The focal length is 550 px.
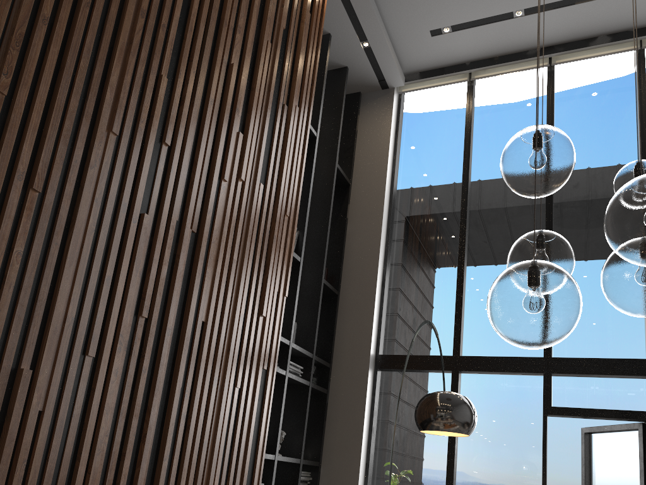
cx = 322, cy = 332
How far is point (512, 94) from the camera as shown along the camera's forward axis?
6230 mm

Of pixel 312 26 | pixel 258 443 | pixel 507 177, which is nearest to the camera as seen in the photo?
pixel 507 177

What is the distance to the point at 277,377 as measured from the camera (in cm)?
500

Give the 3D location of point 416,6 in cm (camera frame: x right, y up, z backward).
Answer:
(96, 335, -568)

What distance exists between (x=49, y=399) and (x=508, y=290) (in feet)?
6.90

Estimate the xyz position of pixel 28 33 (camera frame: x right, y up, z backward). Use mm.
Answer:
(-1312, 1333, -2462)

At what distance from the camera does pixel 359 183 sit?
6.41m

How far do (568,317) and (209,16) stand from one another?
11.0 feet

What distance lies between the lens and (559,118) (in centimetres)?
593

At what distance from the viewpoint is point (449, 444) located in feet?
17.6

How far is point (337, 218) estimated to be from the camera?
6349 mm

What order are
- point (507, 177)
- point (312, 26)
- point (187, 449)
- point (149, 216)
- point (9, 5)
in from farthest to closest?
point (312, 26), point (187, 449), point (149, 216), point (9, 5), point (507, 177)

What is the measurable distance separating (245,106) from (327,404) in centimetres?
304

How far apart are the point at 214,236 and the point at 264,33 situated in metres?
1.77

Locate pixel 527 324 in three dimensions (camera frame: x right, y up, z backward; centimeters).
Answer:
(51, 2, -139)

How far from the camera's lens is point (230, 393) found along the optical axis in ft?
12.7

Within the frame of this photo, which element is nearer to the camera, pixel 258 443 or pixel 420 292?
pixel 258 443

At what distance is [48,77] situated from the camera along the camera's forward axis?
2523mm

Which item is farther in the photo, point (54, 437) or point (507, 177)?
point (54, 437)

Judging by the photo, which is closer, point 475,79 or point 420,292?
point 420,292

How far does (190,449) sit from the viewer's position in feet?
11.5

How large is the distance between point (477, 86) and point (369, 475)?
459cm

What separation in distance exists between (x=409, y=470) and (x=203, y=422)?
2.67 m
